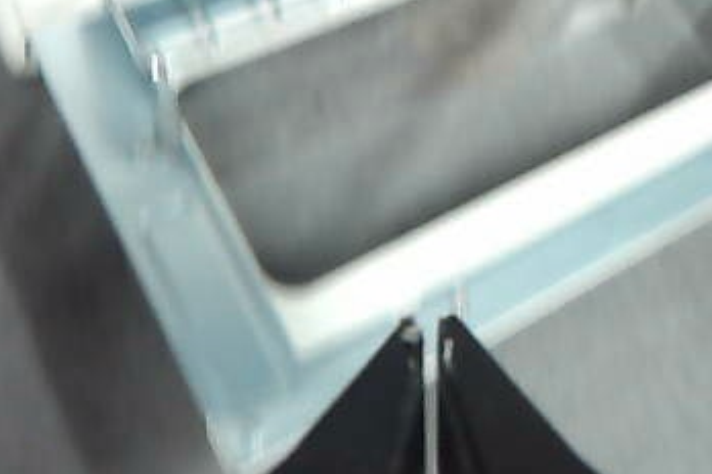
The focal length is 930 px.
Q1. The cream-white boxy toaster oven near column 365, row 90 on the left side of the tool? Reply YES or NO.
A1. YES

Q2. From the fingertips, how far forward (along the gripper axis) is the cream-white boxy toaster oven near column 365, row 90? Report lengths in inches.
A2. 9.7

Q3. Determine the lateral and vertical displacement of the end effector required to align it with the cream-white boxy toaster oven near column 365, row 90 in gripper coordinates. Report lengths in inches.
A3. left by 1.1, then down by 1.9

